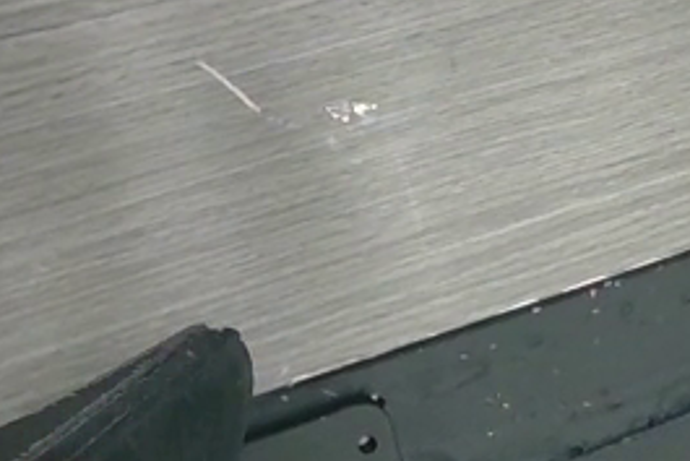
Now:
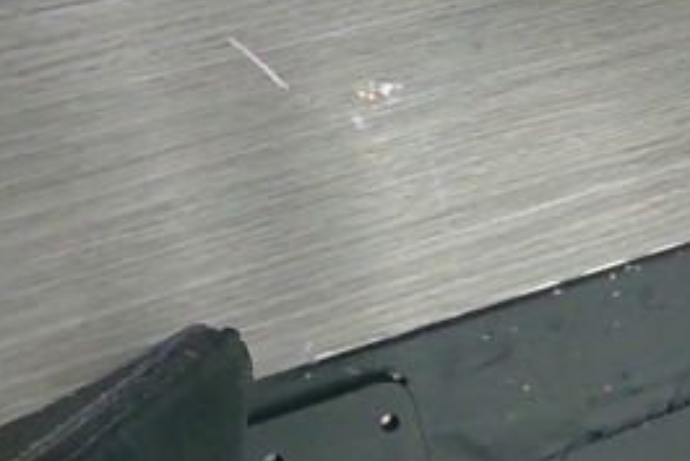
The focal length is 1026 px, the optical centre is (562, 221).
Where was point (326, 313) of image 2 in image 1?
[302, 336]
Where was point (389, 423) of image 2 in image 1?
[366, 444]
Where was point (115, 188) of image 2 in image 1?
[85, 216]
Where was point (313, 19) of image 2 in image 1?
[284, 40]
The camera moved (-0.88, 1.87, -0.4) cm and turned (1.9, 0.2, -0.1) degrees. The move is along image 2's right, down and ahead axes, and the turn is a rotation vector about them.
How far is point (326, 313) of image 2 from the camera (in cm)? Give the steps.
In image 1: (302, 336)
Lens distortion: small
Corrected for the turn = (302, 336) rotated by (-1.9, -0.2, 0.1) degrees = (297, 370)
Disparity in y = 370 - 313 = 57 px
Pixels from centre = 370 - 221 = 149 px
Depth = (focal length × move down - pixels from centre × move ahead) / disparity = (1026 × 1.87 - 149 × (-0.4)) / 57 = (1918.62 - (-59.6)) / 57 = 1978.22 / 57 = 34.7 cm
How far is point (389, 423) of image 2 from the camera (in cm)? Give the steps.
In image 1: (366, 444)
Lens distortion: small
Corrected for the turn = (366, 444) rotated by (-1.9, -0.2, 0.1) degrees = (360, 480)
Disparity in y = 480 - 423 = 57 px
Pixels from centre = 480 - 221 = 259 px
Depth = (focal length × move down - pixels from centre × move ahead) / disparity = (1026 × 1.87 - 259 × (-0.4)) / 57 = (1918.62 - (-103.6)) / 57 = 2022.22 / 57 = 35.5 cm
